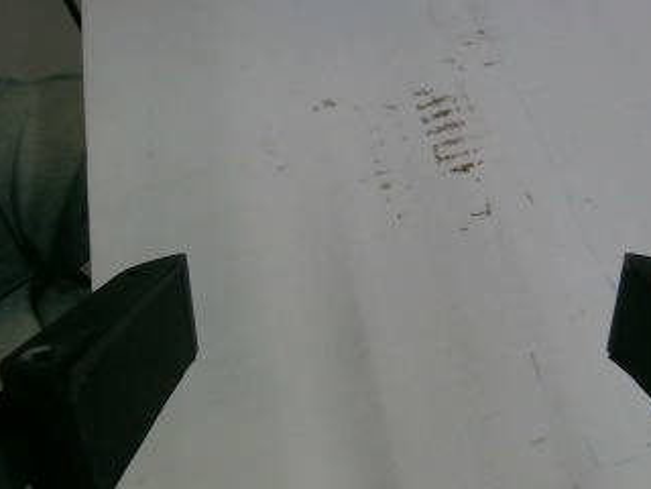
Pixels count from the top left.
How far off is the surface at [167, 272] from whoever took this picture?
Approx. 0.087 meters
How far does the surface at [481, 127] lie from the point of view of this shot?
Approx. 0.300 meters
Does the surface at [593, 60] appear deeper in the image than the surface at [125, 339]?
Yes
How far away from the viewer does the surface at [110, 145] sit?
Approx. 0.302 meters
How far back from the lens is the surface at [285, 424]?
Approx. 0.237 meters
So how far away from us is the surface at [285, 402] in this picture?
Approx. 0.241 meters
